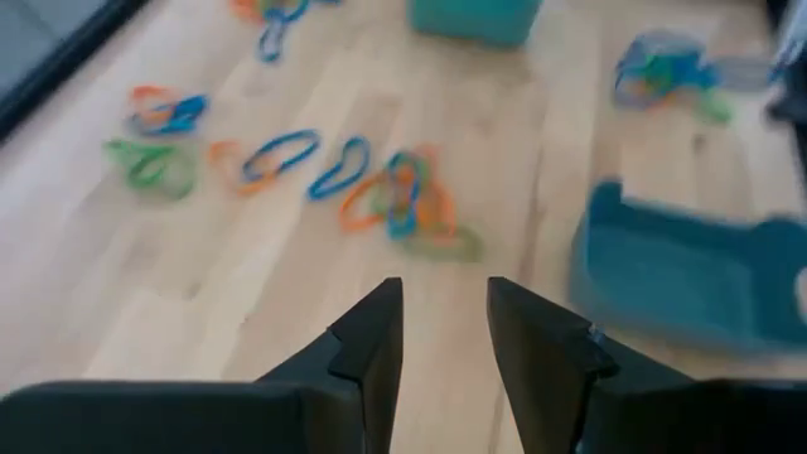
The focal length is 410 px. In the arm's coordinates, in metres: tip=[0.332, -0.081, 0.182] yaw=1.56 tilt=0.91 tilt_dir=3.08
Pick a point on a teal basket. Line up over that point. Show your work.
Teal basket: at (488, 20)
Spot straight below the gripper: (406, 411)
Offset right in the picture ~ 0.082 m
Offset up in the picture ~ 0.367 m
Picture right, in the arm's axes = (cos(yaw), sin(yaw)) = (cos(1.56), sin(1.56)) = (0.011, 1.000)
Picture up, in the arm's axes = (-sin(yaw), cos(yaw)) = (-1.000, 0.011)
Move = offset right * picture right + offset up * picture up = 0.082 * (0.011, 1.000) + 0.367 * (-1.000, 0.011) = (-0.366, 0.086) m
Goal = tip + move = (0.332, -0.081) + (-0.366, 0.086) = (-0.034, 0.005) m
Distance to move = sqrt((-0.366)**2 + 0.086**2) = 0.376 m
Already lined up (within 0.02 m)? 0.376 >= 0.02, so no
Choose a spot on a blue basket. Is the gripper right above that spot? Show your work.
Blue basket: at (685, 276)
Spot straight below the gripper: (406, 411)
Offset right in the picture ~ 0.217 m
Offset up in the picture ~ 0.094 m
Picture right, in the arm's axes = (cos(yaw), sin(yaw)) = (cos(1.56), sin(1.56)) = (0.011, 1.000)
Picture up, in the arm's axes = (-sin(yaw), cos(yaw)) = (-1.000, 0.011)
Move = offset right * picture right + offset up * picture up = 0.217 * (0.011, 1.000) + 0.094 * (-1.000, 0.011) = (-0.092, 0.218) m
Goal = tip + move = (0.332, -0.081) + (-0.092, 0.218) = (0.240, 0.137) m
Distance to move = sqrt((-0.092)**2 + 0.218**2) = 0.237 m
Lined up (within 0.02 m)? 0.237 >= 0.02, so no
